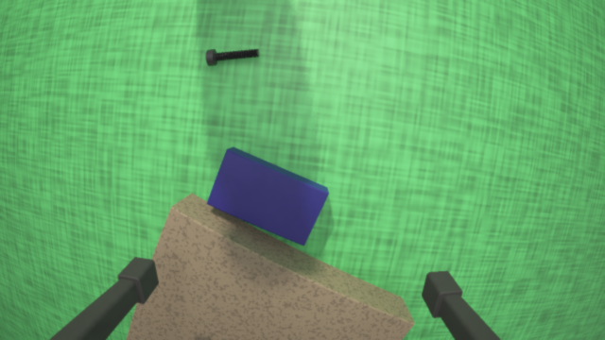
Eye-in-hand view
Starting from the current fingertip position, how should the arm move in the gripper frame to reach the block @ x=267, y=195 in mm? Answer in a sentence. Seen from the gripper's frame, the fingertips reach the block @ x=267, y=195 by moving 13 mm left, 17 mm up and 53 mm forward.
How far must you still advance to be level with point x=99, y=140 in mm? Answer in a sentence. Measured along the approach axis, the fingertips are short of point x=99, y=140 by 72 mm.
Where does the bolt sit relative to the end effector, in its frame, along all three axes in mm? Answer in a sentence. Your fingertips get to the bolt if you move the hand 35 mm left, 90 mm up and 69 mm forward.
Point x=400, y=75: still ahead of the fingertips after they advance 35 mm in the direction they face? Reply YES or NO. YES
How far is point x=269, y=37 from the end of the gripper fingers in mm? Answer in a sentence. The straight-line distance between the gripper tips and point x=269, y=37 is 127 mm.
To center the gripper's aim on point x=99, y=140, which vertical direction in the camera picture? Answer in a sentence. For the jaws to point directly at point x=99, y=140, the camera frame direction is up.
